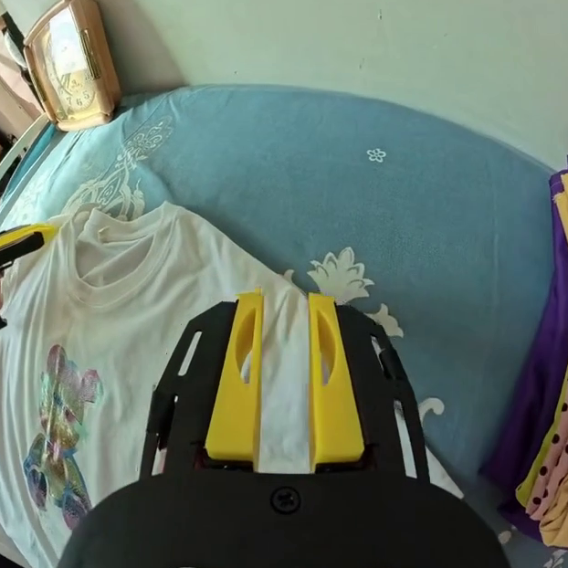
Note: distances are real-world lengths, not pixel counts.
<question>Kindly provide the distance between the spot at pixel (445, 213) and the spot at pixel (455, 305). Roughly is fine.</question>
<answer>101 mm.</answer>
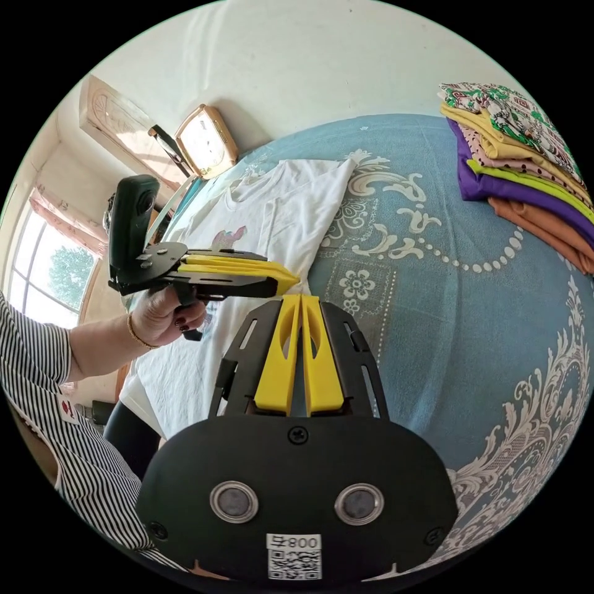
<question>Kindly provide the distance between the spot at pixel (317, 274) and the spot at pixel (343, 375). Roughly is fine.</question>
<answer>162 mm.</answer>
